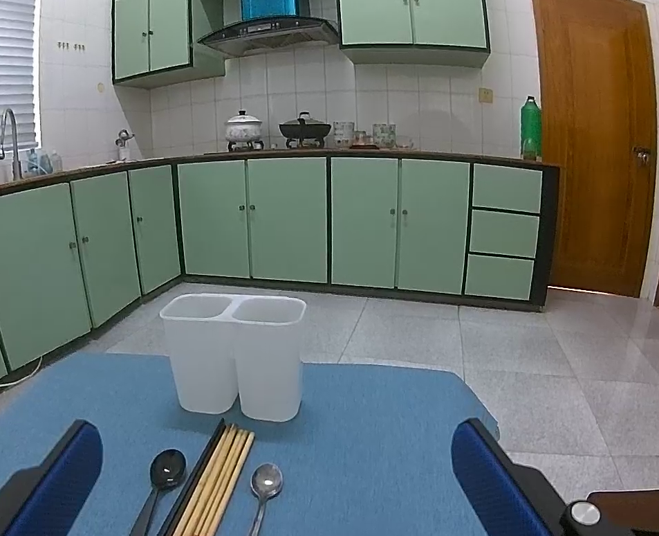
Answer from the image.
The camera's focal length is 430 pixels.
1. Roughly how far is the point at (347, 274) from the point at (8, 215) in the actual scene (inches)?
They're about 65.2 in apart.
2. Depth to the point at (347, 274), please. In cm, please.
Maybe 226.9 cm.
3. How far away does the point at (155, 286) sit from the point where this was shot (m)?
Looks like 2.217 m.
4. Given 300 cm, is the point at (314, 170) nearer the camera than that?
yes
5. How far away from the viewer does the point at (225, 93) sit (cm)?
Around 265.5 cm.
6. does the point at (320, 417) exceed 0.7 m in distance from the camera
no
